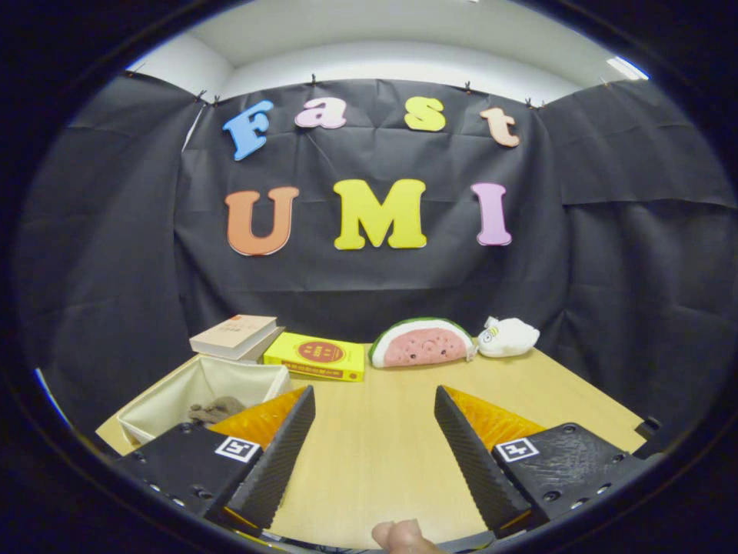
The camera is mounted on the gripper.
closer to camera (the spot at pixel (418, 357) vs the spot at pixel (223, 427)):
the spot at pixel (223, 427)
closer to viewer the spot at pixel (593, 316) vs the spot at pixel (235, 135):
the spot at pixel (593, 316)
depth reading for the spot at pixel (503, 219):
93.8 cm
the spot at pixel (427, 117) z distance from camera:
91.3 cm
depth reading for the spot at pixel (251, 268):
96.1 cm
